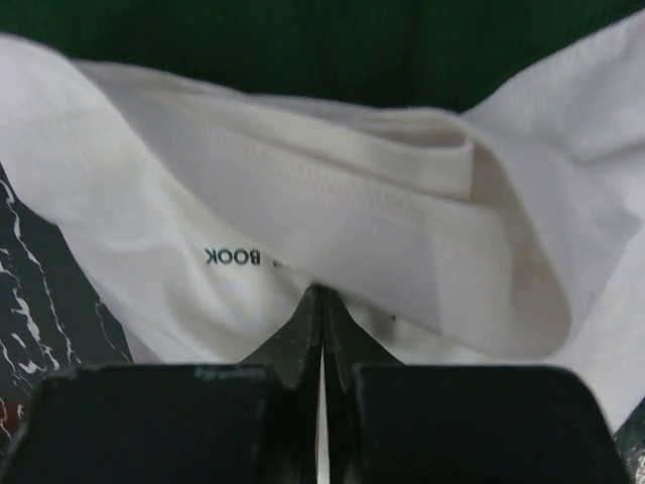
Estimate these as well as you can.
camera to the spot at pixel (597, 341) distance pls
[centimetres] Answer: About 13.5cm.
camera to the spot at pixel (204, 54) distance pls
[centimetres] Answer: About 14.6cm.
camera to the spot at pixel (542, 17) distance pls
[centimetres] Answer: About 11.3cm.
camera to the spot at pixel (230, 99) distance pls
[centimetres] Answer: About 12.9cm.
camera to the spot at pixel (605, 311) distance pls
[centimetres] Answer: About 13.2cm.
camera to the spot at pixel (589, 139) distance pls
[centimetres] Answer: About 11.7cm.
